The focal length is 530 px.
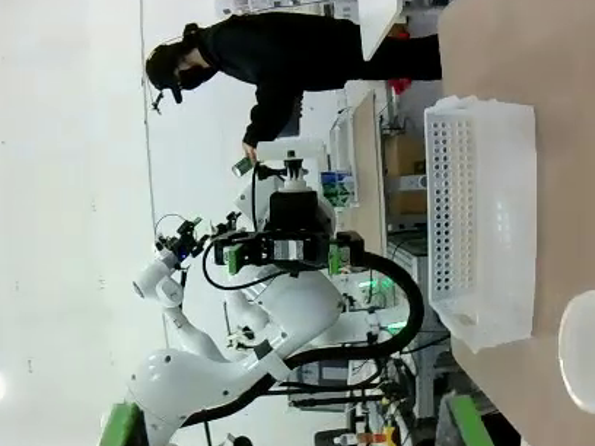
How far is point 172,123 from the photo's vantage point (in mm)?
4157

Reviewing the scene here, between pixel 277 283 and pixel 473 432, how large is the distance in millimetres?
594

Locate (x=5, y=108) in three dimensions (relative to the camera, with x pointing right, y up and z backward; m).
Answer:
(-2.435, 1.008, -3.914)

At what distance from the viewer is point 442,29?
2.708 ft

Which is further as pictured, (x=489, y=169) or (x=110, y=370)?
(x=110, y=370)

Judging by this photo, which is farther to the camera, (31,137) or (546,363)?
(31,137)

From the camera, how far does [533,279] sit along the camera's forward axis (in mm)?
561

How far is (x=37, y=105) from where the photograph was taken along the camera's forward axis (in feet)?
12.990

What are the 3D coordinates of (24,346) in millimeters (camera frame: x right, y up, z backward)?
(-2422, -1061, -4163)

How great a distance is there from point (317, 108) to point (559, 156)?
10.940ft

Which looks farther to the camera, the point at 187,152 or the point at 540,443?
the point at 187,152

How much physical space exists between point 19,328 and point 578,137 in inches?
184.17

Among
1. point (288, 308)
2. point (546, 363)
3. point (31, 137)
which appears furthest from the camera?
point (31, 137)

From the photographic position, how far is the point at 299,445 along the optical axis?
395.1 centimetres

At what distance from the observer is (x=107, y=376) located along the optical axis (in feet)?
14.270

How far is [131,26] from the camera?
12.978 ft

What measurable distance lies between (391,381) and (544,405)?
1.653 metres

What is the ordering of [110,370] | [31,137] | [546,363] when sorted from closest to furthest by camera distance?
[546,363] → [31,137] → [110,370]

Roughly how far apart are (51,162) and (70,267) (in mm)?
903

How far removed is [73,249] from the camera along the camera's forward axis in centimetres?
417.2

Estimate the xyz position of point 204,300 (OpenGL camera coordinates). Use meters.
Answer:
(-0.769, -0.645, -4.318)

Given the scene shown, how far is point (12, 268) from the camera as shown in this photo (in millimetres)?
4082

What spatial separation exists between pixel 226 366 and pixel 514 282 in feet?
1.394
